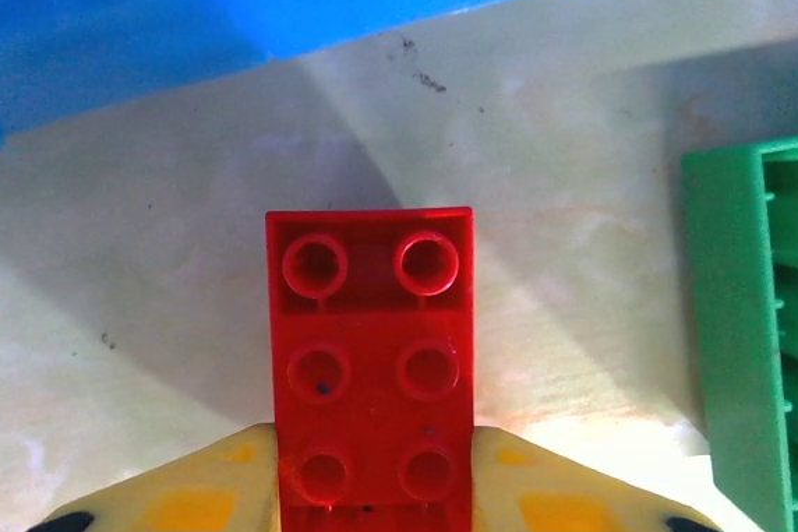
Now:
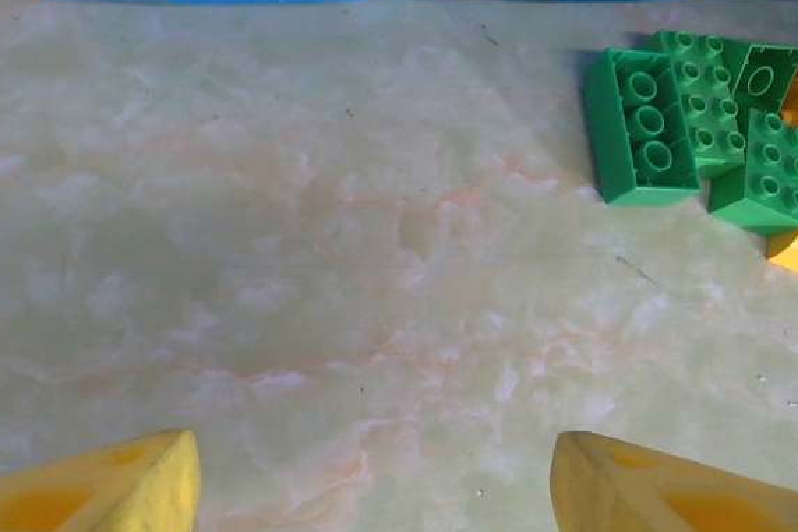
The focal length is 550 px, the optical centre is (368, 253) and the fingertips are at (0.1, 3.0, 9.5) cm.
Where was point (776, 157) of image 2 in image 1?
out of view
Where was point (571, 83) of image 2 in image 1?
[648, 154]
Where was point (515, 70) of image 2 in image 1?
[491, 152]
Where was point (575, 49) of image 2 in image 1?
[656, 66]
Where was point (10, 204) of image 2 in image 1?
out of view
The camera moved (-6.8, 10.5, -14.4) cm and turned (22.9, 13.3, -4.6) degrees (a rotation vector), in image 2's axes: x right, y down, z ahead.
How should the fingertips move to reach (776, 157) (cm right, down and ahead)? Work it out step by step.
Match in image 1: out of view, so can't triangulate
Estimated depth: about 23.3 cm
Right of the camera: about 17.5 cm
Down from the camera: about -4.1 cm
Offset = (right, down, depth) - fingertips = (17.5, -4.1, 23.3) - (0.1, 3.0, 9.5) = (17.4, -7.1, 13.8) cm
Is that point where the fingertips would close? no
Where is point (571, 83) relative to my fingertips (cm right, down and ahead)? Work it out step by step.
Match in image 1: (648, 154)
Lens distortion: small
Corrected for the turn = (648, 154) rotated by (-22.9, -13.3, 4.6) degrees = (502, 393)
Shift in y = 393 - 83 = 310 px
Pixels from centre = 393 - 253 = 140 px
Depth = (focal length * move down - pixels from centre * move ahead) / shift = (550 * 10.5 - 140 * (-14.4)) / 310 = (5775 - (-2016)) / 310 = 7791 / 310 = 25.1 cm
Right of the camera = (x - centre x) * depth / focal length = (571 - 368) * 25.1 / 550 = 9.3 cm
Down from the camera = (y - centre y) * depth / focal length = (83 - 253) * 25.1 / 550 = -7.8 cm
Offset = (right, down, depth) - fingertips = (9.3, -7.8, 25.1) - (0.1, 3.0, 9.5) = (9.2, -10.8, 15.6) cm
Is that point where the fingertips would close? no
